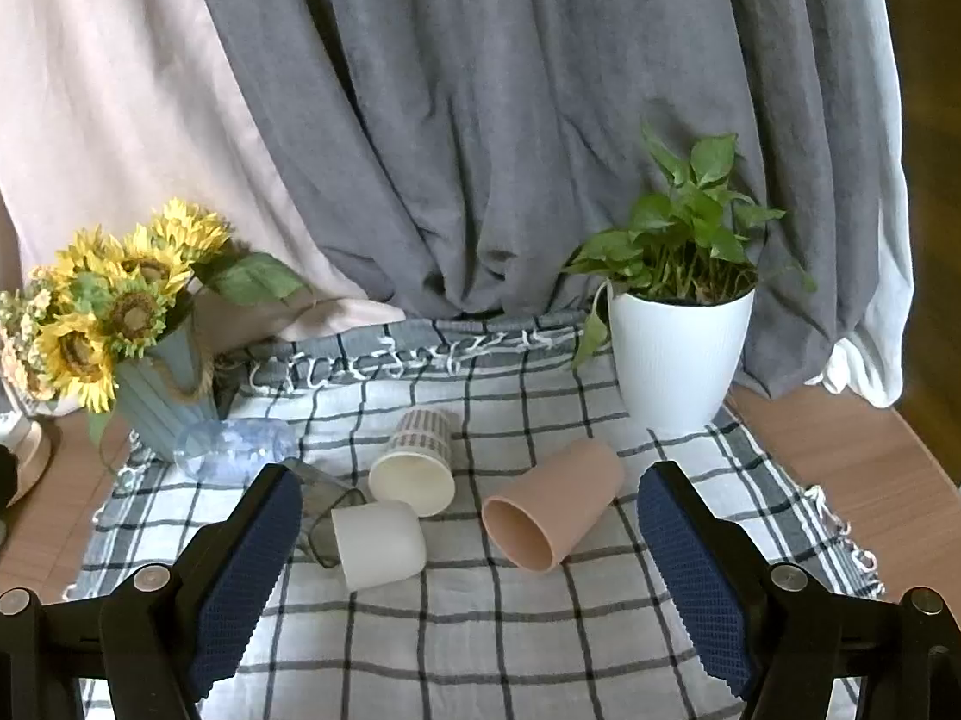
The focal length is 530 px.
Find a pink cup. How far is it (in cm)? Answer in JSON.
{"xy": [551, 505], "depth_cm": 36.5}
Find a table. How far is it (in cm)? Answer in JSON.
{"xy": [891, 470], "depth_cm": 39.0}
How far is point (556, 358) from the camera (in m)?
0.62
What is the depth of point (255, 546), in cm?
8.8
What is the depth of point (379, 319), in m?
0.68
